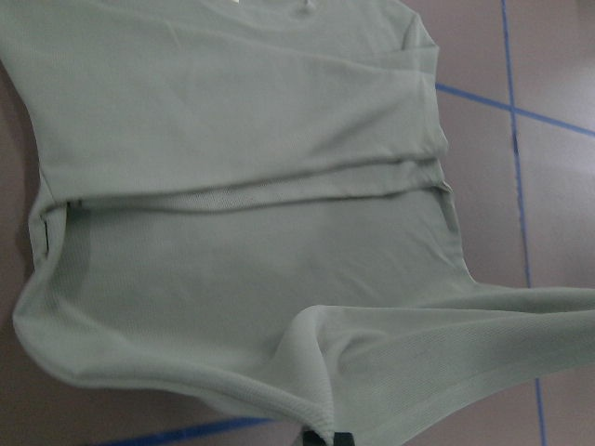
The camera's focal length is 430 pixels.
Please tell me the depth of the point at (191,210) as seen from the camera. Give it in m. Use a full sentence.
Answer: The point at (191,210) is at a depth of 0.361 metres.
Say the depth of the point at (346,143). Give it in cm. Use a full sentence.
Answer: The distance between the lens and the point at (346,143) is 45.7 centimetres.
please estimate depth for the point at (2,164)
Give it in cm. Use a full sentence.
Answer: The point at (2,164) lies at roughly 30.3 centimetres from the camera.
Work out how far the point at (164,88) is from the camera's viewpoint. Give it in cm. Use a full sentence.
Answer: The camera is separated from the point at (164,88) by 36.6 centimetres.
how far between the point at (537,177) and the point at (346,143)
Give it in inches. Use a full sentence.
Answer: The straight-line distance between the point at (537,177) and the point at (346,143) is 15.5 inches.
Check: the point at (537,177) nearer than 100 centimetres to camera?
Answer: yep
